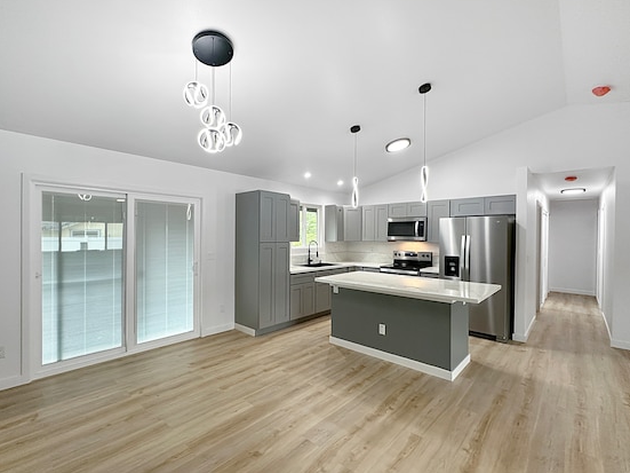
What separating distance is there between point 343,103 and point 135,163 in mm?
2683

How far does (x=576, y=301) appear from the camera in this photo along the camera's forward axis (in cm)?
720

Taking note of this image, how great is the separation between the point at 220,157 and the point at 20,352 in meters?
3.07

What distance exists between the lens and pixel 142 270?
157 inches

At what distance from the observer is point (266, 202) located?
15.4ft

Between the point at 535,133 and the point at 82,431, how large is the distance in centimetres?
660

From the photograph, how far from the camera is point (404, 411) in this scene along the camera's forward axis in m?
2.65

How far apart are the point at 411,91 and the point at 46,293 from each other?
469 centimetres

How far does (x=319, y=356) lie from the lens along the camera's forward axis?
380 cm

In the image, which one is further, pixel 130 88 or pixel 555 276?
pixel 555 276

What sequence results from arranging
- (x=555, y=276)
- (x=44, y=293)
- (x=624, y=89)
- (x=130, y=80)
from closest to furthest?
(x=130, y=80) → (x=44, y=293) → (x=624, y=89) → (x=555, y=276)

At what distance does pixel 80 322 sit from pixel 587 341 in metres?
6.77

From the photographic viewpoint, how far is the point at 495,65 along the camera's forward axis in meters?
3.39

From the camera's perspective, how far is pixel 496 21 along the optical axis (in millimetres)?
2738

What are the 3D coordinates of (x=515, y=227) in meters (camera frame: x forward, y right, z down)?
(4.63, 2.98, -0.14)

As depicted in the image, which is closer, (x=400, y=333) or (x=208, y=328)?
(x=400, y=333)

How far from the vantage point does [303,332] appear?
478cm

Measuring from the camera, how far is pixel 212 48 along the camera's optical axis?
2.43 metres

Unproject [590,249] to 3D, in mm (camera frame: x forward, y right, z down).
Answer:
(7924, 7000, 323)

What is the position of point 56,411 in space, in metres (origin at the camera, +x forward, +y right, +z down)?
(2.56, -2.22, 1.50)

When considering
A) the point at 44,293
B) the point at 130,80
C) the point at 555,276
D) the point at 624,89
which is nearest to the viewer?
the point at 130,80

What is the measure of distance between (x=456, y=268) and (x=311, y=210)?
318 centimetres

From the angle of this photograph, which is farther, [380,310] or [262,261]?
[262,261]
